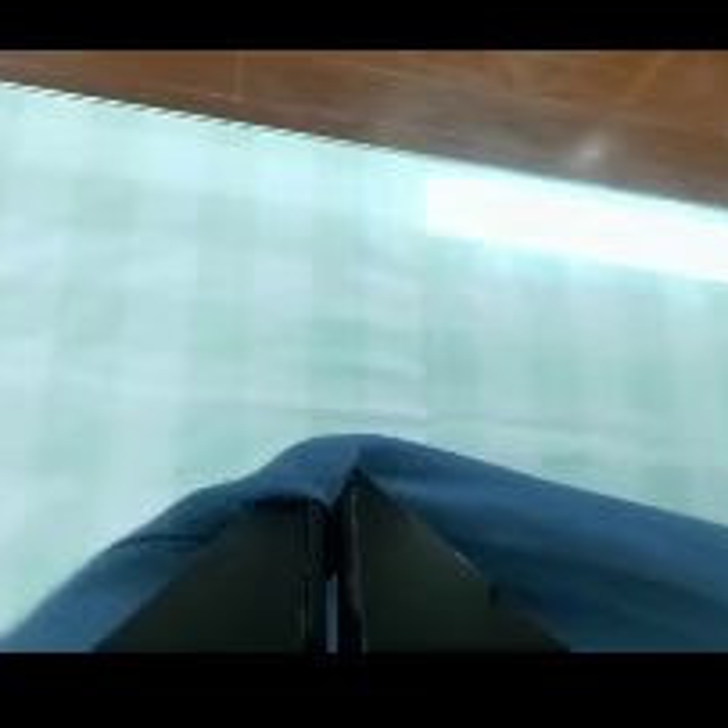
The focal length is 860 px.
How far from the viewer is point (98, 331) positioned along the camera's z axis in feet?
1.65

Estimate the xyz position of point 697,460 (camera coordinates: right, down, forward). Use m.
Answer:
(0.230, 0.067, 0.601)

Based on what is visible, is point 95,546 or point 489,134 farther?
point 489,134

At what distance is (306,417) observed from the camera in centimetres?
52.5

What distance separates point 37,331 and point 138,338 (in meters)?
0.06

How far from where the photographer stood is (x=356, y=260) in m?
0.58

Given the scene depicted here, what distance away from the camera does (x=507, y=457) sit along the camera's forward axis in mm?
557

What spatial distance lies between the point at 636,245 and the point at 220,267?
0.32 m

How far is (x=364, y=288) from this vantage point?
1.870 ft

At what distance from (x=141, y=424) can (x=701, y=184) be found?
0.48 meters

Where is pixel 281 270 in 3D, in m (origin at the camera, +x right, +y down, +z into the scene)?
(-0.053, -0.060, 0.556)

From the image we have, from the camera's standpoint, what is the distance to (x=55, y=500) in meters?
0.46

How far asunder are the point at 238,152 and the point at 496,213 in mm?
190

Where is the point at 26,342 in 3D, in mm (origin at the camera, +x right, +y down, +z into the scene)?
(-193, -12, 489)

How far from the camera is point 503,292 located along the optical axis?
0.60 m

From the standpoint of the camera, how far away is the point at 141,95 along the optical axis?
57.0 cm

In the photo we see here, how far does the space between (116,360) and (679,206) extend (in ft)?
1.48

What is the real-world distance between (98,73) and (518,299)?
319 mm

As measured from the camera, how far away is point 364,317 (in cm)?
56.2
